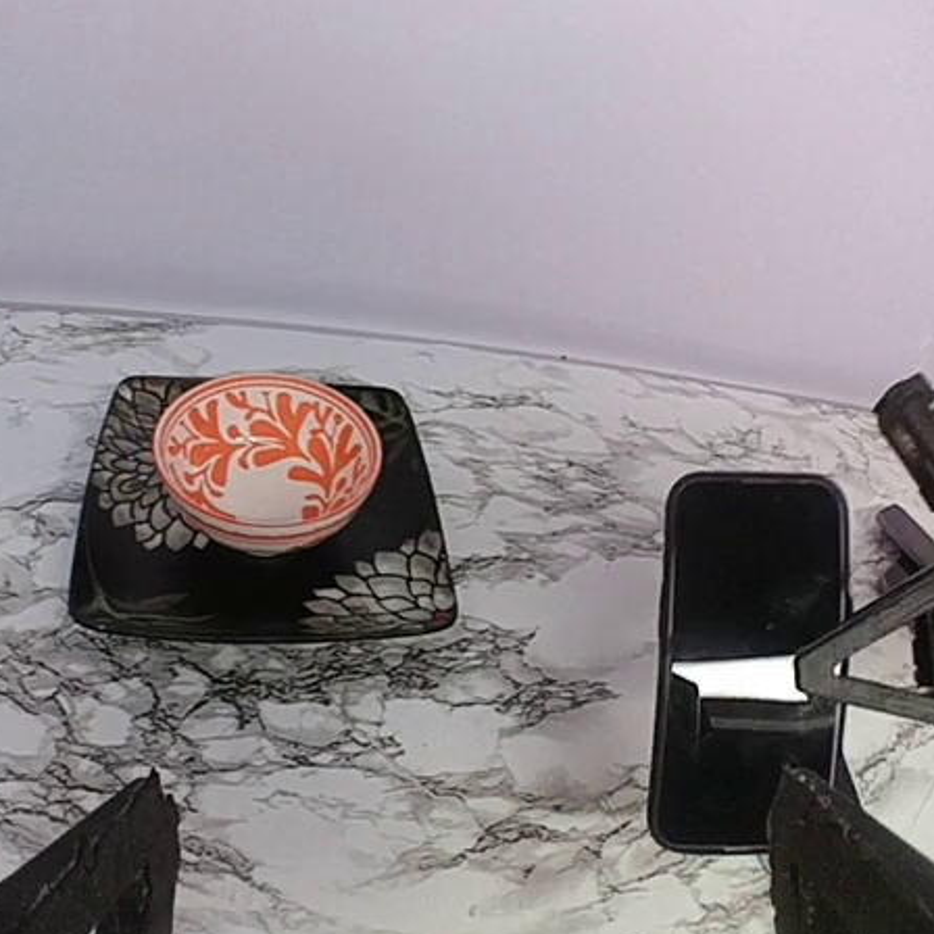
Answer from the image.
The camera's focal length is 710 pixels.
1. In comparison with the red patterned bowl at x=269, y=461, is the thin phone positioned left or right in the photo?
right
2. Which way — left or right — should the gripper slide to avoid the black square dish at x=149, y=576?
right
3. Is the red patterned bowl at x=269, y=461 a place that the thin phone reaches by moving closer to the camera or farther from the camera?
farther
